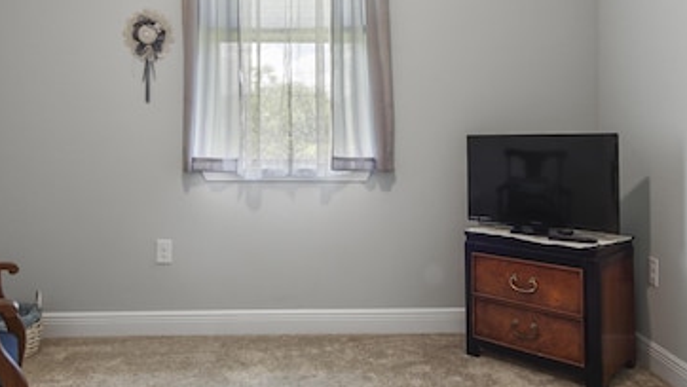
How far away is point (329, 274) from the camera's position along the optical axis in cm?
335

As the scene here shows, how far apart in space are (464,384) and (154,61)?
2228 millimetres

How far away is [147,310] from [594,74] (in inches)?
107

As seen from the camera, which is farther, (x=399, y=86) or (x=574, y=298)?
(x=399, y=86)

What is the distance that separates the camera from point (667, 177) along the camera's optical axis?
2.53 meters

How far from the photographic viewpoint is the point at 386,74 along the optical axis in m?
3.17

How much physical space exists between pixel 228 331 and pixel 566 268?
179 cm

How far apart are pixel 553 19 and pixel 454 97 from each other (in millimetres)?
685

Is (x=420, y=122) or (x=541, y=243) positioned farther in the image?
(x=420, y=122)

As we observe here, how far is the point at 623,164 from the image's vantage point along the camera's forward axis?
2.88m

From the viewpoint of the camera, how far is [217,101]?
127 inches

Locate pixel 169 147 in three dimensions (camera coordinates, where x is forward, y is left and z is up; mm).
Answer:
(3304, 918, 256)

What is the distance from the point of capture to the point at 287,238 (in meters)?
3.34

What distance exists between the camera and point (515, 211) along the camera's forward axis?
2.85m

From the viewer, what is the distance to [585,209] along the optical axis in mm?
2633

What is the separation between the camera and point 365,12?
3140mm

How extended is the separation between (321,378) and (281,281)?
725mm

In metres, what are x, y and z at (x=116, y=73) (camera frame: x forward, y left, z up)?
(3.27, 1.19, 0.65)

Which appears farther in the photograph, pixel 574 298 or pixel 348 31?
pixel 348 31

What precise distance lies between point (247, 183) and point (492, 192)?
1298 millimetres

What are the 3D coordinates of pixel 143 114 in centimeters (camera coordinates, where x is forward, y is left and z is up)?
(329, 106, 43)
